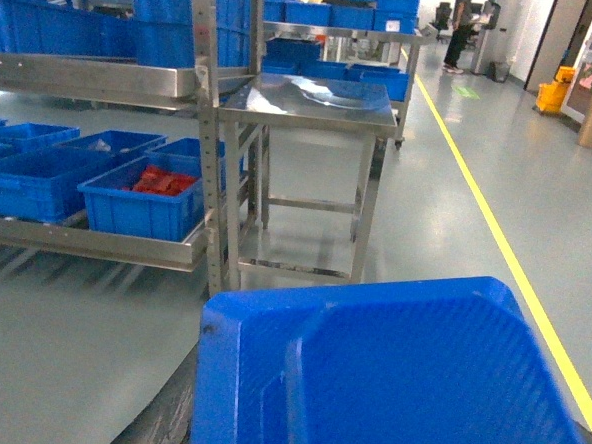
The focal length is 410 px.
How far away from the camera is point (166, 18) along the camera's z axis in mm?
1477

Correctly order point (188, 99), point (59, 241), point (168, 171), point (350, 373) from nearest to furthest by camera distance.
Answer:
point (350, 373), point (188, 99), point (59, 241), point (168, 171)

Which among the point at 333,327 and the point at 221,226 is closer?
the point at 333,327

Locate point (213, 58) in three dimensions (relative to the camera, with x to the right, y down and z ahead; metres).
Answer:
(-0.234, -0.466, 1.162)

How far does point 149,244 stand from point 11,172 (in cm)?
65.5

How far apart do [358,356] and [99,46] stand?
1.768m

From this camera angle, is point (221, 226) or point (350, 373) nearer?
point (350, 373)

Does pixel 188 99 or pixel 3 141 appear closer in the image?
pixel 188 99

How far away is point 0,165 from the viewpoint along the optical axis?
1480mm

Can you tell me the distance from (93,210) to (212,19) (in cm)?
73.1

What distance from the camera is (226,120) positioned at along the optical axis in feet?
4.145

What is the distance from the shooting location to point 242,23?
1685 millimetres

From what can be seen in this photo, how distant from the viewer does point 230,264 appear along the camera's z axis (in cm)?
157.0

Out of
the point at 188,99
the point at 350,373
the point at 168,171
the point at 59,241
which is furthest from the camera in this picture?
the point at 168,171

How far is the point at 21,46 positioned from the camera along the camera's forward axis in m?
1.183

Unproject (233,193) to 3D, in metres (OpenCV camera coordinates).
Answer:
(-0.215, -0.097, 1.398)

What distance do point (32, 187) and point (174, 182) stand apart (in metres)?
0.493

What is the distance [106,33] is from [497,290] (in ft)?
5.948

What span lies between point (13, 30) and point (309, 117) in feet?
2.842

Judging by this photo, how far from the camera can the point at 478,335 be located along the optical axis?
0.068 metres

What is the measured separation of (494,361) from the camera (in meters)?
0.066

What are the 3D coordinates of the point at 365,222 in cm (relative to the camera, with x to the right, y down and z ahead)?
(23.6, 0.3, 137.1)

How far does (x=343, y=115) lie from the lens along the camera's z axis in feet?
4.155
